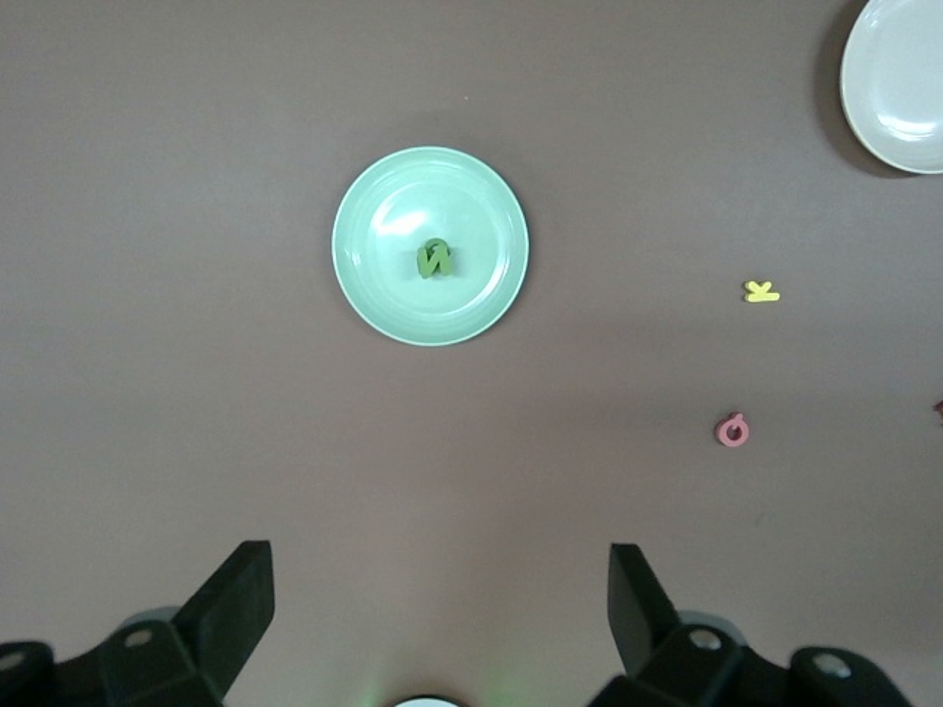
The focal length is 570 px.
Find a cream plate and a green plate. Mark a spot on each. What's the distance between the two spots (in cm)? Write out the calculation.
Cream plate: at (899, 83), depth ≈ 56.6 cm
Green plate: at (385, 287), depth ≈ 60.9 cm
Gap across the image ≈ 55.7 cm
Depth gap = 60.9 - 56.6 = 4.3 cm
Total distance = √(gap across the image² + depth gap²) = √(55.7² + 4.3²) = 55.9 cm
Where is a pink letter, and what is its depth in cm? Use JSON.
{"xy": [733, 430], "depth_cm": 63.7}
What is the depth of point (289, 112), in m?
0.58
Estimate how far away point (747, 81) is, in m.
0.57
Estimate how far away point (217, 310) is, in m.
0.62
